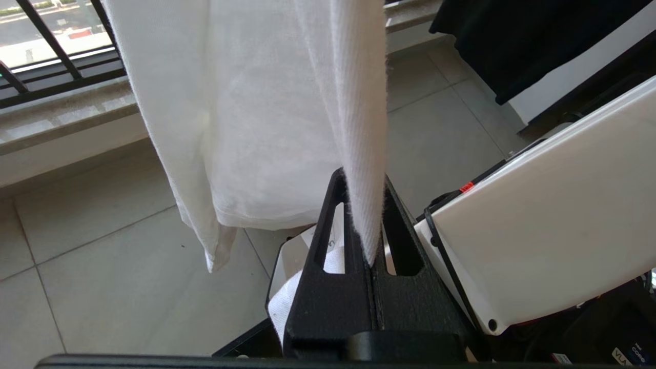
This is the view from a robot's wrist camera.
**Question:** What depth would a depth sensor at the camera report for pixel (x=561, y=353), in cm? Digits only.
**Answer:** 31.0

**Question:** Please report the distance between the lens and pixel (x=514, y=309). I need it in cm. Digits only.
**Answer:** 29.6

